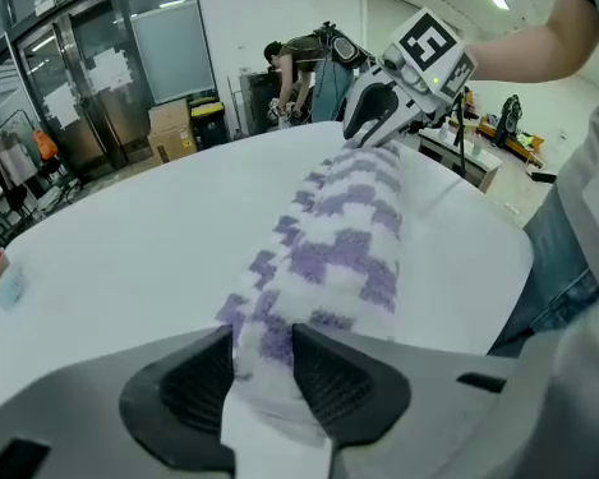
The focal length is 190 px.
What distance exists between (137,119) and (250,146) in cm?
379.7

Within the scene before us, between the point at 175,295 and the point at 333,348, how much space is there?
0.581ft

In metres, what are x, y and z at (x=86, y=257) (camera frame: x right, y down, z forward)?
(-0.350, 0.035, 0.207)

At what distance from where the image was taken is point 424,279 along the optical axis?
0.194m

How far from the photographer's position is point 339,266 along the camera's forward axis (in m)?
0.138

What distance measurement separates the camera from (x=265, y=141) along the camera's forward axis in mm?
487

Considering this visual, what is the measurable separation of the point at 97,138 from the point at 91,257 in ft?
13.277

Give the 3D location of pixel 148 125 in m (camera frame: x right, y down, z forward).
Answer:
(-2.664, -2.096, 2.538)

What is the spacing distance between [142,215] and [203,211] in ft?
0.427

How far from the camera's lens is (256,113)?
247.2cm

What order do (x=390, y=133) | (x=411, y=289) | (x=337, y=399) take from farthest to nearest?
1. (x=390, y=133)
2. (x=411, y=289)
3. (x=337, y=399)

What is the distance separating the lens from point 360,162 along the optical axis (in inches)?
8.44

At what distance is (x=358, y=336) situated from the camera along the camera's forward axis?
91mm

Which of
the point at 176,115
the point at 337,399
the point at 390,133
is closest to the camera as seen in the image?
the point at 337,399

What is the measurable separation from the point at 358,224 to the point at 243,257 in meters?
0.130

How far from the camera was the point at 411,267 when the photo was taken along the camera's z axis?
204 mm

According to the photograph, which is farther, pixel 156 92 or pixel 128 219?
pixel 156 92

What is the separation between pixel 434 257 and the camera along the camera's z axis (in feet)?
0.706

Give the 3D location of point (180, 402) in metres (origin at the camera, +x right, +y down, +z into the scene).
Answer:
(-0.046, 0.070, 0.058)

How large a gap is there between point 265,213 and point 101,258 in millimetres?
271

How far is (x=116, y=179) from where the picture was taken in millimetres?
2327

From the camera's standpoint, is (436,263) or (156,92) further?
(156,92)

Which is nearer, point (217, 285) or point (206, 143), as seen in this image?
point (217, 285)
